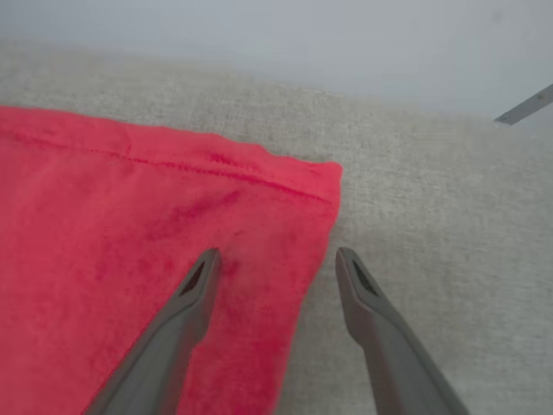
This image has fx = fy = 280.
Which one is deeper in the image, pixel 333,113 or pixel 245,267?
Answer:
pixel 333,113
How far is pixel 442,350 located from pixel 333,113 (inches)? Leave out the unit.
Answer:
5.0
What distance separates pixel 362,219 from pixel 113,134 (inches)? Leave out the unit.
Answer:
5.1
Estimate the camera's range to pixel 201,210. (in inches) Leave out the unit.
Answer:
5.1
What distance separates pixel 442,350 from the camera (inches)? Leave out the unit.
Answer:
4.9
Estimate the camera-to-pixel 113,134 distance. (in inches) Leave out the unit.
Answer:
5.4
